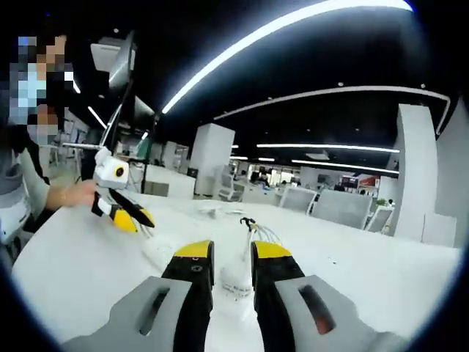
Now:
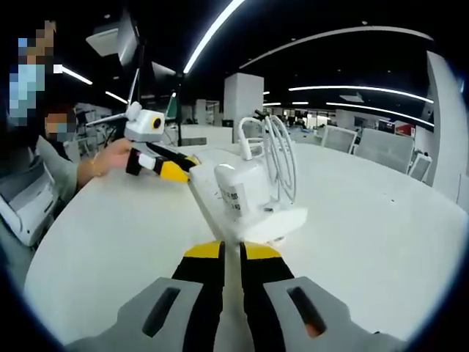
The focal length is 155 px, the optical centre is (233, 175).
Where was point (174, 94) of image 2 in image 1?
[146, 135]
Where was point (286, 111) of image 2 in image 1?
[251, 166]
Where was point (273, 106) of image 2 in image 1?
[240, 160]
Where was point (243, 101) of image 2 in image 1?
[211, 151]
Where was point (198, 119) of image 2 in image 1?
[166, 162]
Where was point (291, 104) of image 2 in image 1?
[257, 160]
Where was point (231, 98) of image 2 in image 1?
[201, 147]
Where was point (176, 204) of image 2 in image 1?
[132, 257]
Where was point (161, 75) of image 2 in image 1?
[140, 113]
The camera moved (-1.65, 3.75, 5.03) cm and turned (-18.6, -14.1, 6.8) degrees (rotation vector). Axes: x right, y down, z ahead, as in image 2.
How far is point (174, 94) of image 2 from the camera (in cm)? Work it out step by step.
Same point in image 1: (146, 135)
Lens distortion: too large to triangulate
Depth by eye ≈ 158.2 cm
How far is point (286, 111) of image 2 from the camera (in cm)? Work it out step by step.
Same point in image 1: (251, 166)
Lens distortion: too large to triangulate
Depth by eye ≈ 494.3 cm
